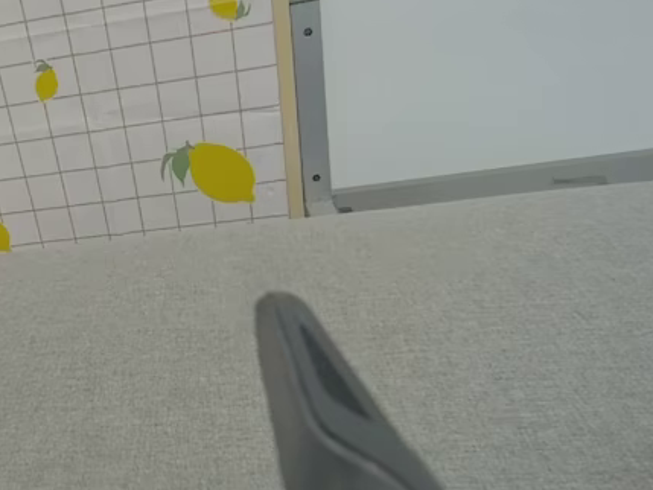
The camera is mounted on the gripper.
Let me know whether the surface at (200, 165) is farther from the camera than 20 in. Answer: yep
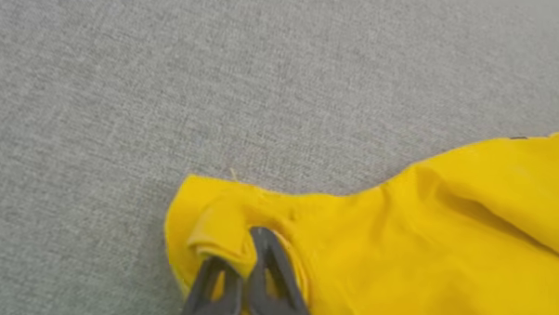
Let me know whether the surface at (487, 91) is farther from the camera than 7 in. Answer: yep
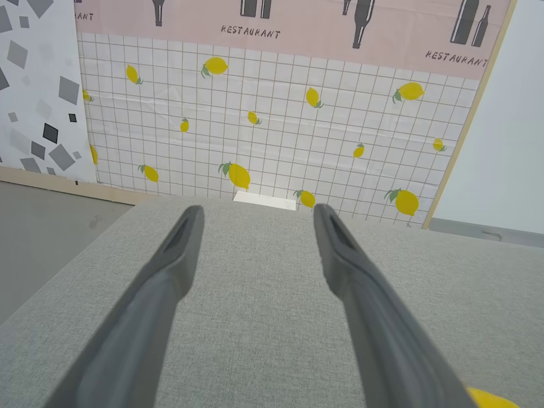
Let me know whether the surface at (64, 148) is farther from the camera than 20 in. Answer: yep
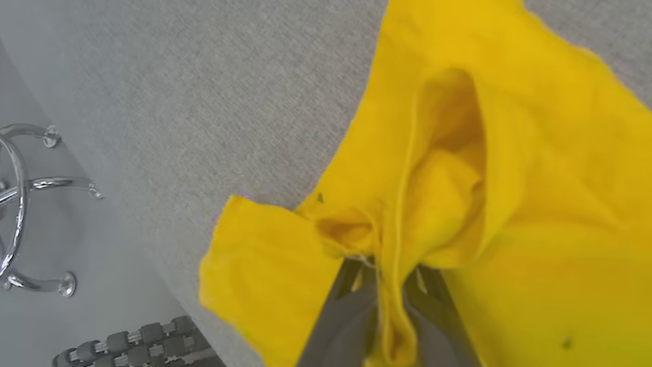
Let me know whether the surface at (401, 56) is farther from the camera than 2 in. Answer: yep
